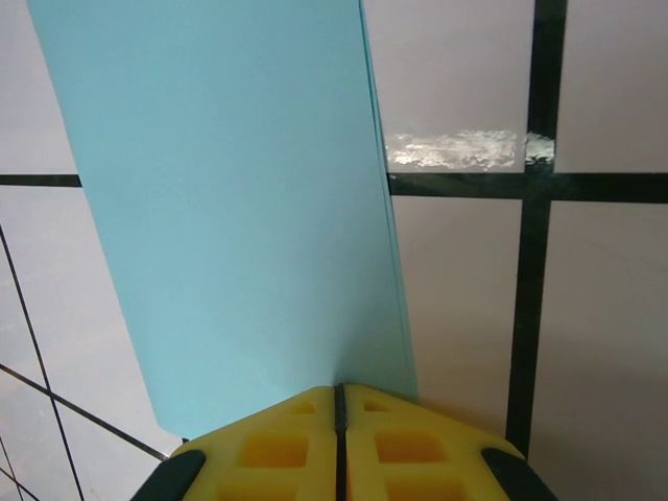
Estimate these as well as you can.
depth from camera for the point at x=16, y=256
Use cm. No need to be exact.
The point at x=16, y=256 appears at a camera distance of 17cm.
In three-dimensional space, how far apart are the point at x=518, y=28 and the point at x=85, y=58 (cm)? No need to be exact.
Taking depth into account, the point at x=518, y=28 and the point at x=85, y=58 are 11cm apart.
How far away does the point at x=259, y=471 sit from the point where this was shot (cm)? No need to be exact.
The depth of the point at x=259, y=471 is 6cm.
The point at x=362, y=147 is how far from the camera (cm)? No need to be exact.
The distance from the camera to the point at x=362, y=147 is 7cm.
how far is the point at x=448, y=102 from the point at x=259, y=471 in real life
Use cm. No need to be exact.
The point at x=259, y=471 and the point at x=448, y=102 sit about 6cm from each other.
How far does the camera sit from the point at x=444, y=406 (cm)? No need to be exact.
The estimated depth of the point at x=444, y=406 from the camera is 8cm.
